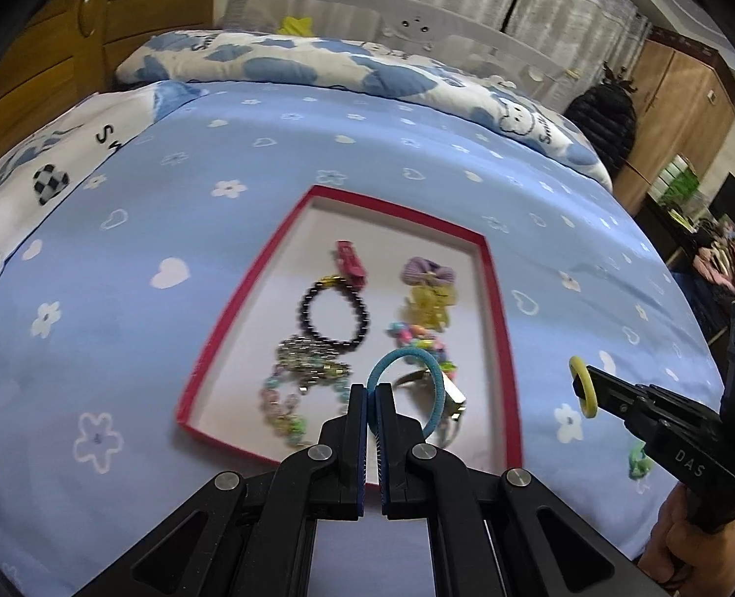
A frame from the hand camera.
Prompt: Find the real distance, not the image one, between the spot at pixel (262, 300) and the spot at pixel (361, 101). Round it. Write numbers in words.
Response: seventy centimetres

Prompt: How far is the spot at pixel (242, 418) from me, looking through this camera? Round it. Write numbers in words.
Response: seventeen centimetres

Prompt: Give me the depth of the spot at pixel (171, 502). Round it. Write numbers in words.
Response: twelve centimetres

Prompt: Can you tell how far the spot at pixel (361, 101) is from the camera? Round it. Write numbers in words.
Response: sixty-nine centimetres

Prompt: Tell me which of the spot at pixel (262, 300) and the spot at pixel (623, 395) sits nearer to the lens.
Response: the spot at pixel (623, 395)

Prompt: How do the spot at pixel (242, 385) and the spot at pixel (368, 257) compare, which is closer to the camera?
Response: the spot at pixel (242, 385)

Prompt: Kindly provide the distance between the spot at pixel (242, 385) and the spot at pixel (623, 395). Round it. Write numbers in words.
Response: twenty-four centimetres

